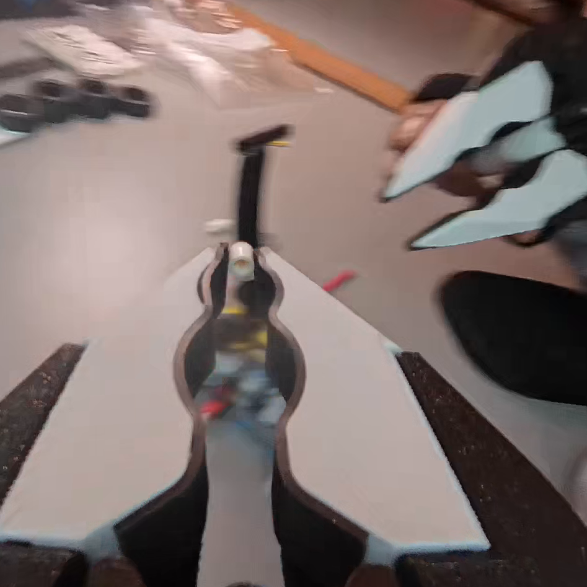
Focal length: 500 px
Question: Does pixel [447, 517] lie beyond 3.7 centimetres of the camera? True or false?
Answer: True.

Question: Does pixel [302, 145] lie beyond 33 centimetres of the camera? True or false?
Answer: True.

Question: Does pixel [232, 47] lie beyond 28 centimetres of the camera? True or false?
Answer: True.

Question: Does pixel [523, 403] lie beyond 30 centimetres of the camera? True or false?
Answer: True.

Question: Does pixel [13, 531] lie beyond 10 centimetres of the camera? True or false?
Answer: False.

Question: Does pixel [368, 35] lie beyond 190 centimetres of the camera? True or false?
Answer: False.

